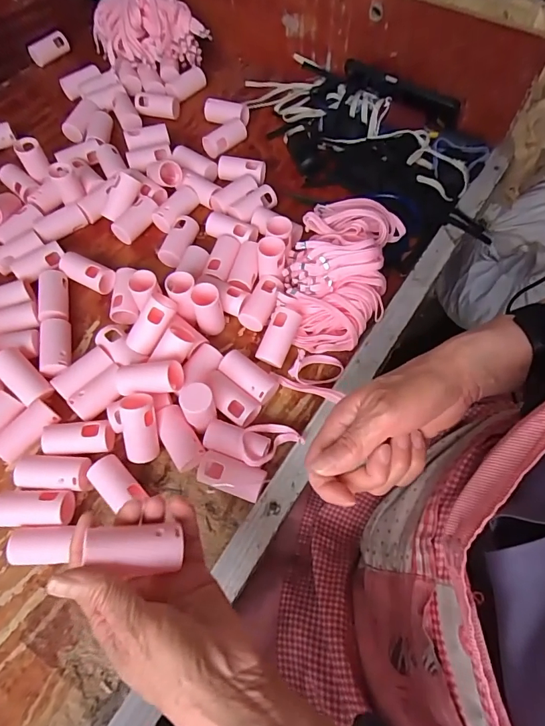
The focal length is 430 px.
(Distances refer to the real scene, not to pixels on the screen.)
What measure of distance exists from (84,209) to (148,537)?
44.8 centimetres

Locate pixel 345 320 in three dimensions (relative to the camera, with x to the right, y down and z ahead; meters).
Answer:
(0.079, -0.047, 0.467)

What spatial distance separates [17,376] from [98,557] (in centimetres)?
25.6

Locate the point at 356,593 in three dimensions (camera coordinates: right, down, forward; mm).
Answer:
(80, 220, 407)

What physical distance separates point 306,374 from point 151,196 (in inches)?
12.63

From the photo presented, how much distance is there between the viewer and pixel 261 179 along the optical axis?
58.2 centimetres

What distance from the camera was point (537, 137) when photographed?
62.7cm

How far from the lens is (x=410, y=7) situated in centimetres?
52.9

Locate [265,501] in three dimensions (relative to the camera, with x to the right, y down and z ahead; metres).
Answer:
(-0.006, 0.128, 0.394)

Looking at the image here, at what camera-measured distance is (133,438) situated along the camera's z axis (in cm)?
40.8

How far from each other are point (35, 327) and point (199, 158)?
1.025ft

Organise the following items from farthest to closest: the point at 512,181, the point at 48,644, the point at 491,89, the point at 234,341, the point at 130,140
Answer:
the point at 512,181
the point at 130,140
the point at 491,89
the point at 234,341
the point at 48,644

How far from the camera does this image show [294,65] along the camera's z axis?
68.9cm

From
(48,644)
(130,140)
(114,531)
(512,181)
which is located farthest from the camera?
(512,181)

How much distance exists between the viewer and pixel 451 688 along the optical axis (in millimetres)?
279

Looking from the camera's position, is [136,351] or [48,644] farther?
[136,351]

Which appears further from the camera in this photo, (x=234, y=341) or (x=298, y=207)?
(x=298, y=207)

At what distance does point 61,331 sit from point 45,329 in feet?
0.052

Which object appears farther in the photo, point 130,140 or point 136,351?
point 130,140

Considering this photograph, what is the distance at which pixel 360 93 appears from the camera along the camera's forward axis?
0.616 m

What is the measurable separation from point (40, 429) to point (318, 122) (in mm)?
566

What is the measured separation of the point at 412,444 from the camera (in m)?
0.302

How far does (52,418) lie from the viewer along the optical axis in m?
0.429
